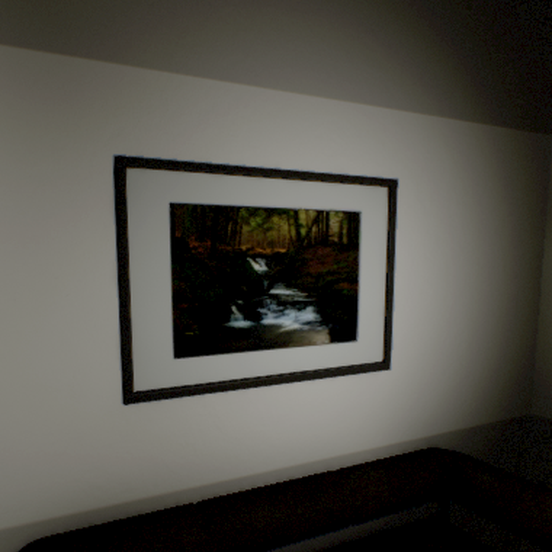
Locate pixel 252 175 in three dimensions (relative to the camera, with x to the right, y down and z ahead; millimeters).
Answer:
(-104, -389, 1892)

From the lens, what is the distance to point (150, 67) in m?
1.70

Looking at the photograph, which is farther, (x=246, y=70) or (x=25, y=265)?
(x=246, y=70)

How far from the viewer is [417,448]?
2449 mm

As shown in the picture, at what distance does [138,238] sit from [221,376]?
640 mm

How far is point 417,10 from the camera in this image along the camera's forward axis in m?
2.34

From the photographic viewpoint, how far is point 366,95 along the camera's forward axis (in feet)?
7.24

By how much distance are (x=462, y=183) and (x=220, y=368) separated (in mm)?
1579

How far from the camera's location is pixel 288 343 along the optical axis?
6.60 ft

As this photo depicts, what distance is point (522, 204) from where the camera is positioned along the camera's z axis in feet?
9.13

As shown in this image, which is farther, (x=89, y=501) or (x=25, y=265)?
(x=89, y=501)

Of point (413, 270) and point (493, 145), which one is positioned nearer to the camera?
point (413, 270)

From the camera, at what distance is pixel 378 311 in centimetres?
227

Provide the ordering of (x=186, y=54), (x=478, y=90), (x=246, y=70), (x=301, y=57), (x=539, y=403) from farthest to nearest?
(x=539, y=403), (x=478, y=90), (x=301, y=57), (x=246, y=70), (x=186, y=54)

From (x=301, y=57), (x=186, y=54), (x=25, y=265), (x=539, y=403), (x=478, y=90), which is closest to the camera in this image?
(x=25, y=265)

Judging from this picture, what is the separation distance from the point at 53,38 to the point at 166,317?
3.29ft

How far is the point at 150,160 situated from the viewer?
1.68 metres

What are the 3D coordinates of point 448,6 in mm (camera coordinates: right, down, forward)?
(784, -1241, 2440)

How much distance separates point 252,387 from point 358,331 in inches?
23.6

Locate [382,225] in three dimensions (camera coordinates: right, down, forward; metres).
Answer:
(0.48, -0.22, 2.26)

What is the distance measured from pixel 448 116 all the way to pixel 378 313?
1.02 metres

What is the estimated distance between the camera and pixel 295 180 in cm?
202

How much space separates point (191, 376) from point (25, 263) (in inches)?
28.9
